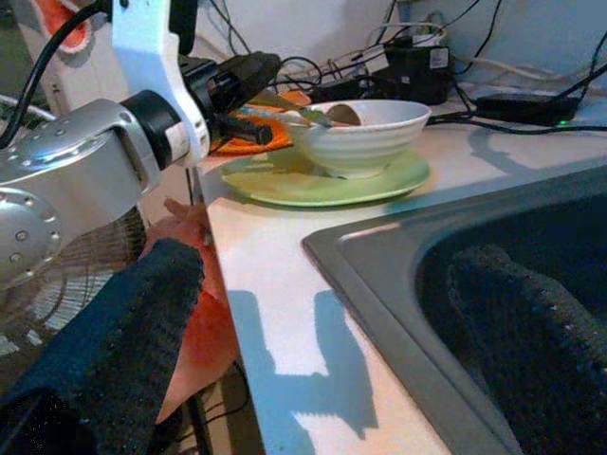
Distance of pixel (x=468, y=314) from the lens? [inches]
3.7 inches
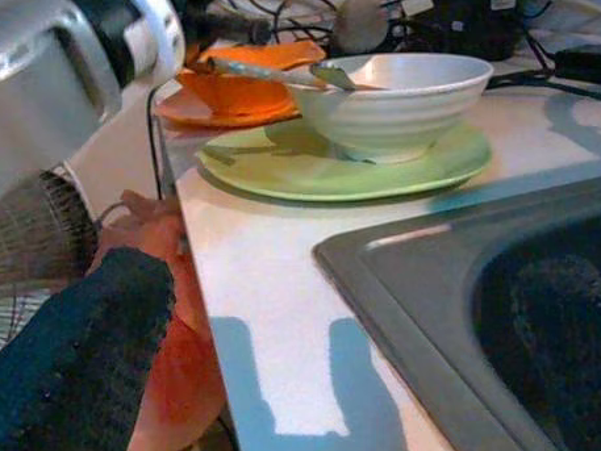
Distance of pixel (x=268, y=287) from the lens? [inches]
10.5 inches
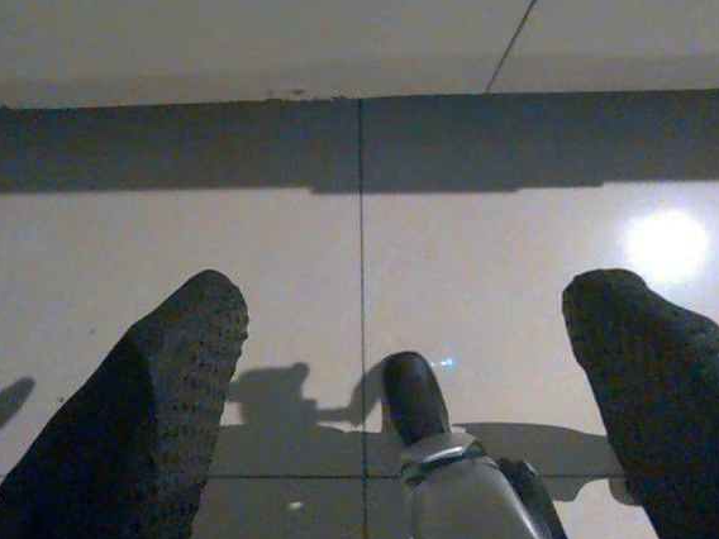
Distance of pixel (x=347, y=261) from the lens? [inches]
25.6 inches
